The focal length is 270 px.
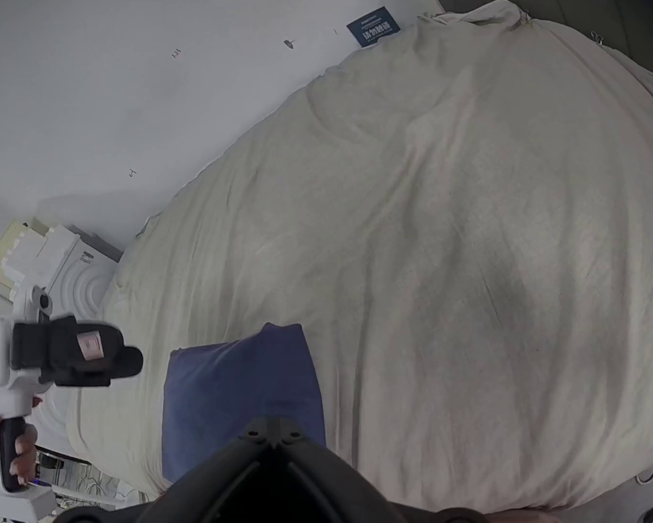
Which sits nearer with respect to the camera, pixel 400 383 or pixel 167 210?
pixel 400 383

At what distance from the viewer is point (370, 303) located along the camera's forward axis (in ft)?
0.855

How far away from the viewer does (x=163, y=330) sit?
467mm

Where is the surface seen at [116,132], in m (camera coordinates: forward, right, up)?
(0.950, -0.951, 0.669)

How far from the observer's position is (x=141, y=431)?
338 millimetres

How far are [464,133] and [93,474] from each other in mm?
2786

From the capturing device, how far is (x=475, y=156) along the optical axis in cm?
27.7

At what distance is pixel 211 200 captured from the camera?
2.344 feet

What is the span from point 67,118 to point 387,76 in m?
1.429

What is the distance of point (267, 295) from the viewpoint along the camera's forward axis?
1.150ft

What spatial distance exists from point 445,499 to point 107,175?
169.9 cm

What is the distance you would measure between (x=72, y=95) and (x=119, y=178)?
0.536 meters

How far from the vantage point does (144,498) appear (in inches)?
30.23

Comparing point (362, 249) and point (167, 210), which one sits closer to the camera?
point (362, 249)

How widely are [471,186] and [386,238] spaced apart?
0.362 feet

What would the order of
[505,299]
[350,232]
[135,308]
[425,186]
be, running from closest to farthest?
[505,299] → [425,186] → [350,232] → [135,308]

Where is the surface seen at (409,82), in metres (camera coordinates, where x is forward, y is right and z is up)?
(0.447, 0.172, 0.342)

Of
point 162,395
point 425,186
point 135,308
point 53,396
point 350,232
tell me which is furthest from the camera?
point 53,396

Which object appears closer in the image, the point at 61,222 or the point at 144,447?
the point at 144,447

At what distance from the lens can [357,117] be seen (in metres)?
0.482

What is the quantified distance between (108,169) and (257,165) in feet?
3.532

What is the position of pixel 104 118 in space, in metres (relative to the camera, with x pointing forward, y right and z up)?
(0.883, -0.981, 0.729)

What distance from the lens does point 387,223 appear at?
0.300 m
